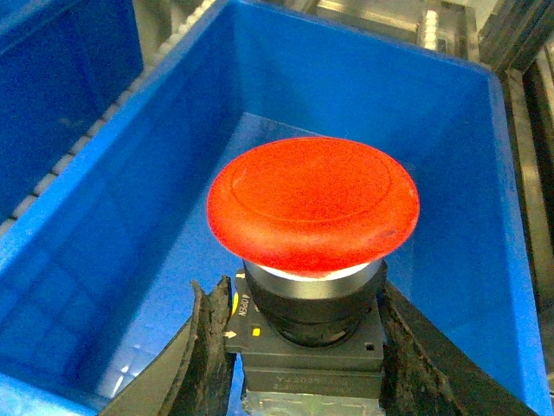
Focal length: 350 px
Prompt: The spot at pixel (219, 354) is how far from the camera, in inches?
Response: 2.8 inches

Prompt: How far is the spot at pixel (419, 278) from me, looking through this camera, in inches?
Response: 15.6 inches

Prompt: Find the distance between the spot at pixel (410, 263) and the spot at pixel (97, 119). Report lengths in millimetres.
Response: 465 millimetres

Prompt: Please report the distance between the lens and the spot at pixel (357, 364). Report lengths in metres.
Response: 0.077 metres

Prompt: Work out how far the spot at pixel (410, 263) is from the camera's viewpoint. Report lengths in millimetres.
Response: 425 millimetres

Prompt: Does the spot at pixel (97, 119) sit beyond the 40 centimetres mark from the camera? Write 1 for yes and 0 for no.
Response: 1

